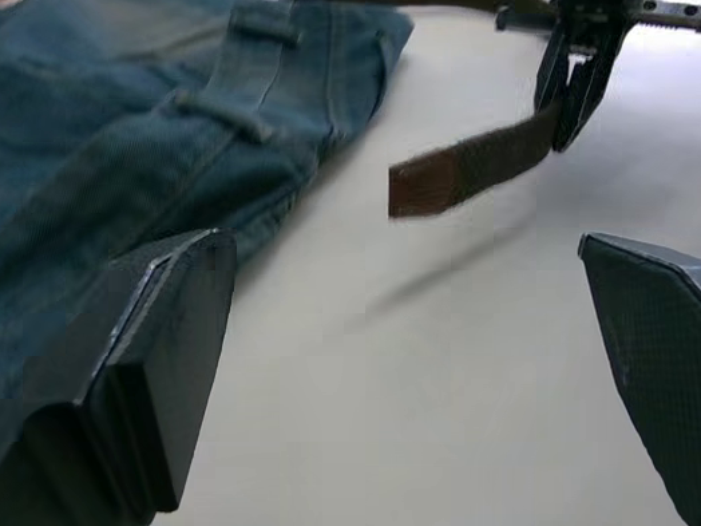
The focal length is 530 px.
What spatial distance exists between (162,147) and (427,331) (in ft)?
0.436

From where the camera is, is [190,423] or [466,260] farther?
[466,260]

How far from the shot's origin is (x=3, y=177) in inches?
10.90

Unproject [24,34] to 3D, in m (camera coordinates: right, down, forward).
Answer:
(-0.238, -0.167, 0.381)

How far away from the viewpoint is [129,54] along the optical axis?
0.367m

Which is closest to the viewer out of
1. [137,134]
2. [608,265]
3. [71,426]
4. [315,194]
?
[71,426]

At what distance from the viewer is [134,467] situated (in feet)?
0.211

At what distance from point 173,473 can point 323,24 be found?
0.387 meters

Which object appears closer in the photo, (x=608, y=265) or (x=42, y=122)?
(x=608, y=265)

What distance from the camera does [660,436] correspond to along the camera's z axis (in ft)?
0.247

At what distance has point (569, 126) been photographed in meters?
0.282

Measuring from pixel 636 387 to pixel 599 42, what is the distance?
0.259m

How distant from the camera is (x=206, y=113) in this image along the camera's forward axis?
9.18 inches

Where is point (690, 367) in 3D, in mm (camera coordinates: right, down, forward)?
(45, 14, 68)

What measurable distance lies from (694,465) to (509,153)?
0.676ft

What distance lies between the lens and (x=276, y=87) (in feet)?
1.130

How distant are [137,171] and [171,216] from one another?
0.073ft

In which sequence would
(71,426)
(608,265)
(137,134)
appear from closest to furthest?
1. (71,426)
2. (608,265)
3. (137,134)

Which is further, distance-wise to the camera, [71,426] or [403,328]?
[403,328]

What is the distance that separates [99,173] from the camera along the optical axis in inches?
8.25

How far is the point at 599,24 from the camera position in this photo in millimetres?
275

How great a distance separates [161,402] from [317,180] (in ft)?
0.770

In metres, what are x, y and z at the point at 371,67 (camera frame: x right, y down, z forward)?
(0.014, -0.136, 0.362)
